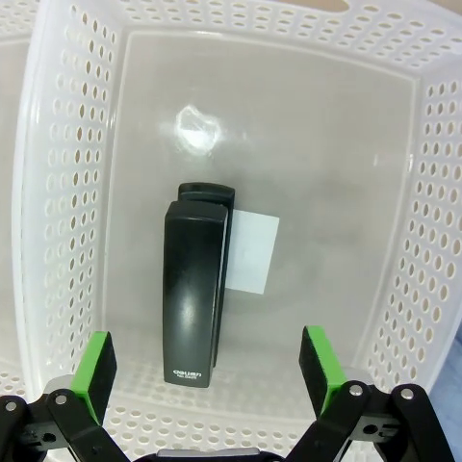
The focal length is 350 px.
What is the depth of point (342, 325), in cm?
21.6
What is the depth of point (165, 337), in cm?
18.8
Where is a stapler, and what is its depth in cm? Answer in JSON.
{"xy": [195, 284], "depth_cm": 17.1}
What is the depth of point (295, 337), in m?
0.222
